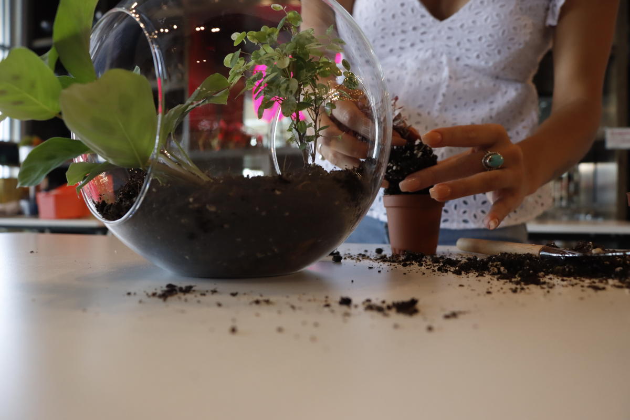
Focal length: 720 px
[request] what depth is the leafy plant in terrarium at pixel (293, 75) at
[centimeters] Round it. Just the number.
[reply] 56
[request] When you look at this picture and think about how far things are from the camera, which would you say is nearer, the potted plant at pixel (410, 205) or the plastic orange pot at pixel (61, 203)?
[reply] potted plant
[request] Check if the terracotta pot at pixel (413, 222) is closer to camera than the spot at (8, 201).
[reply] yes
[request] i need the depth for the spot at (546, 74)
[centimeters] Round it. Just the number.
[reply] 204
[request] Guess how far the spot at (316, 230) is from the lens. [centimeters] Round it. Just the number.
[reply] 54
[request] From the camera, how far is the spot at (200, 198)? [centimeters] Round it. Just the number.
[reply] 52
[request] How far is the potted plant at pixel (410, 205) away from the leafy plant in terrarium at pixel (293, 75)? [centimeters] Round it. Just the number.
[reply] 20
